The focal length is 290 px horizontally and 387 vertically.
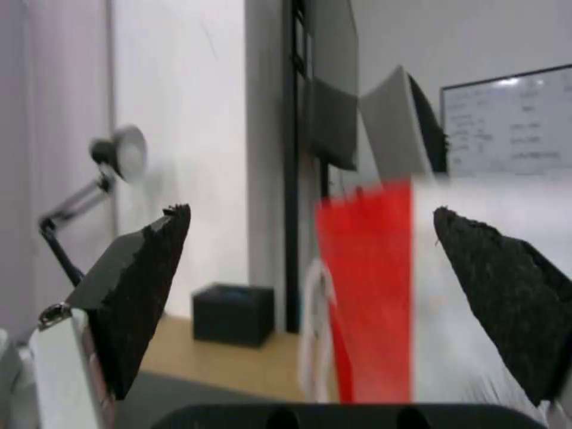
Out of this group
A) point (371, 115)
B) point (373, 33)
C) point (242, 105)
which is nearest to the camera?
point (242, 105)

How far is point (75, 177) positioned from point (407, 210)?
4.054ft

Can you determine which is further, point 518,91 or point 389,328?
point 518,91

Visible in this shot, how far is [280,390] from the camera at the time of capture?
574 millimetres

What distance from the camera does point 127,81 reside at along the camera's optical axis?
100.5 centimetres

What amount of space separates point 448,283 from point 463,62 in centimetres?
281.1

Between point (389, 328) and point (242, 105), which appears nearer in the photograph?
point (389, 328)

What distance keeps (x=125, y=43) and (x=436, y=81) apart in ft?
7.85

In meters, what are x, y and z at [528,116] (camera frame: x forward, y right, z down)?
(2.173, 1.821, -0.563)

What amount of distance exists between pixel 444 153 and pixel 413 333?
1767mm

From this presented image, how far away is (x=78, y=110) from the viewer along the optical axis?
1043mm

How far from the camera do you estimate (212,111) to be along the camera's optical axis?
0.89 metres

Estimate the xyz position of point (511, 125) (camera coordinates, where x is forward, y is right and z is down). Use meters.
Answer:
(2.208, 1.723, -0.521)

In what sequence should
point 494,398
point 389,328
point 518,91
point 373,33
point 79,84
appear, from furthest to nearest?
point 373,33 → point 518,91 → point 79,84 → point 389,328 → point 494,398

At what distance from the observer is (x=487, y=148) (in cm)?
226.9

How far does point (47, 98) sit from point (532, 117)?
2965 mm

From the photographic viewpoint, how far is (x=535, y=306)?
7.7 centimetres

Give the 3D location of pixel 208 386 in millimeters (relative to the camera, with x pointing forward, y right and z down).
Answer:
(591, -162, 263)

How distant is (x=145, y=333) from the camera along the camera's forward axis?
8.9 cm

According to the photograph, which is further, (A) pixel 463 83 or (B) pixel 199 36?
(A) pixel 463 83

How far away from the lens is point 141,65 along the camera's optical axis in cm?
98.1

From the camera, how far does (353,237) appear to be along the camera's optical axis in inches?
8.18

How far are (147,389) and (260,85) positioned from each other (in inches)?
27.98
